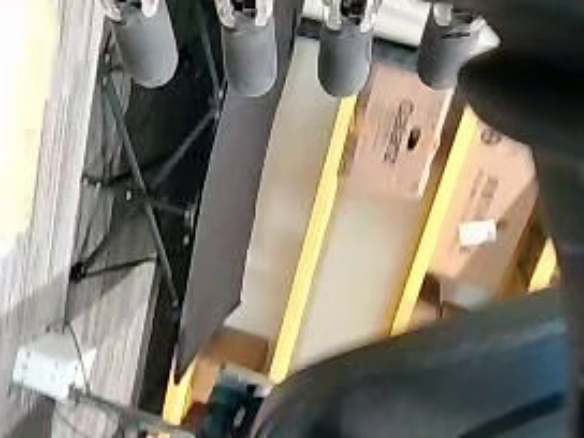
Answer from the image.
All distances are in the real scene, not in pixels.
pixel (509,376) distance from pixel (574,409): 9.0 cm
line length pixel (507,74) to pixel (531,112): 0.5 cm
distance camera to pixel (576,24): 5.1 cm
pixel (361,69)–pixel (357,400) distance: 8.3 cm
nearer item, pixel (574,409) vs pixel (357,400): pixel (574,409)
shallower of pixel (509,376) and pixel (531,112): pixel (531,112)
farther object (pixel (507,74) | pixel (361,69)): pixel (361,69)
